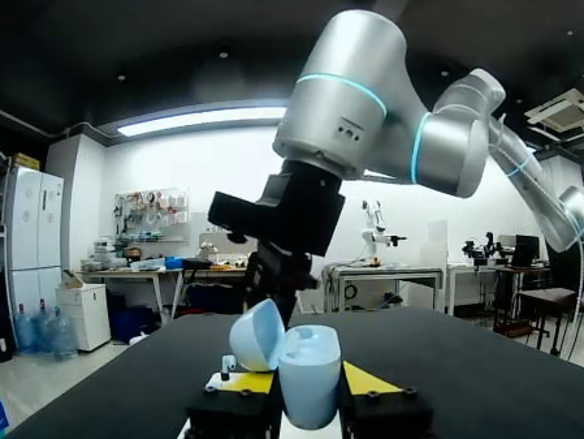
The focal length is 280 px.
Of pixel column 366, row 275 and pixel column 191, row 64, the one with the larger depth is pixel column 191, row 64.
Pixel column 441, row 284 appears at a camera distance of 2.2 m.
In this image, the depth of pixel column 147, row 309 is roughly 2.5 m.
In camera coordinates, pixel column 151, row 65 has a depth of 2.7 m.
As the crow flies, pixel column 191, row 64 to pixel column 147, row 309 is 2.8 m.
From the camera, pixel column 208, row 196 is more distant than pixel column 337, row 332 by 2.7 m.
